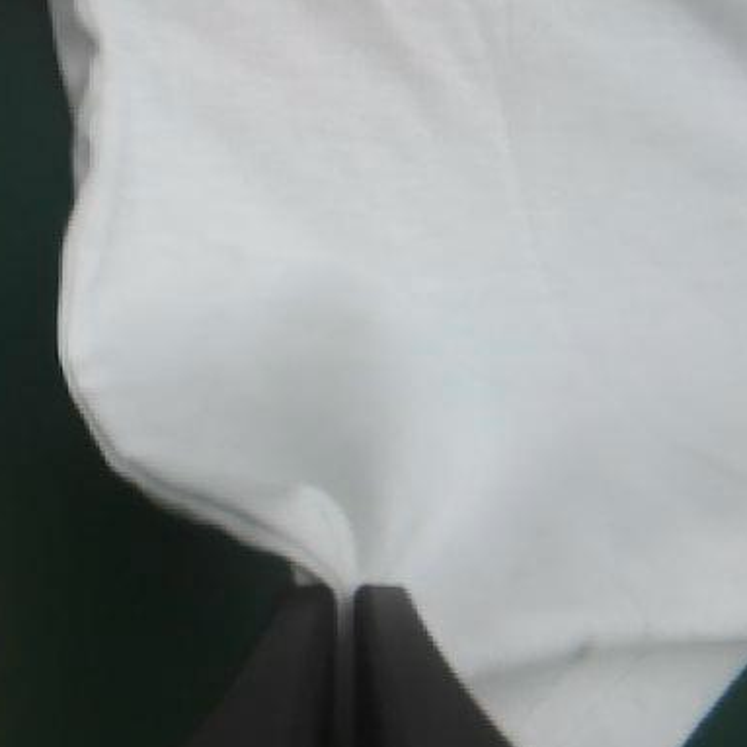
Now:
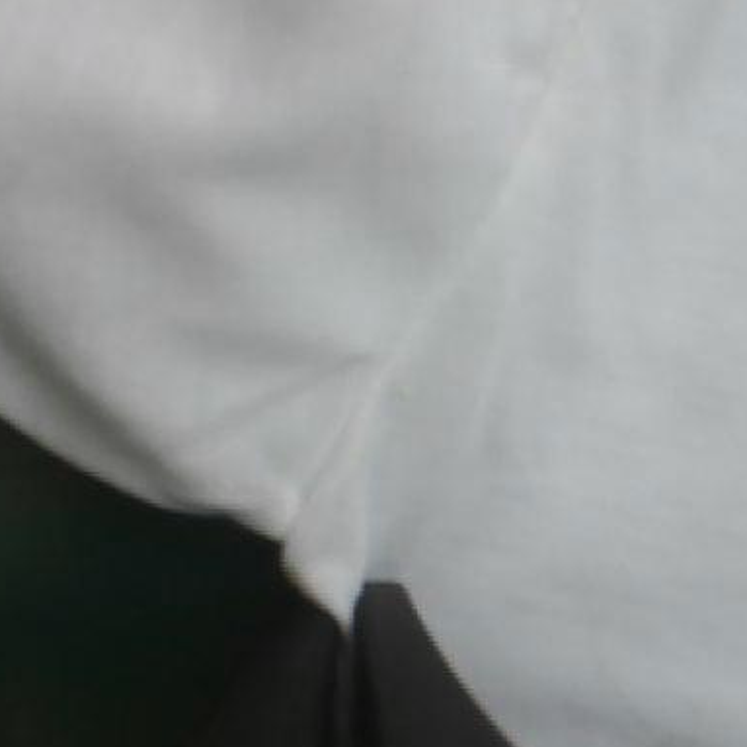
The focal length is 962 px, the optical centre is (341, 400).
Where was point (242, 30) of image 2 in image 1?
out of view
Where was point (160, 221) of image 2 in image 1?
out of view
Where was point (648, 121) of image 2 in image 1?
out of view
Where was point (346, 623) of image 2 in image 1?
on the gripper
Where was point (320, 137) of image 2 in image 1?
out of view
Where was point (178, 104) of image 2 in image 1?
out of view
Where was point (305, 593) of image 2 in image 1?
on the gripper
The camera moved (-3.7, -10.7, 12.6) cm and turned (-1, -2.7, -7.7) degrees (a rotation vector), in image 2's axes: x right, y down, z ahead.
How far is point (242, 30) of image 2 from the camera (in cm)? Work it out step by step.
Same point in image 1: out of view, so can't triangulate
Depth ≈ 12.1 cm
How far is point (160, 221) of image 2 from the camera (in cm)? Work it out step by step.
Same point in image 1: out of view, so can't triangulate
Depth ≈ 12.0 cm
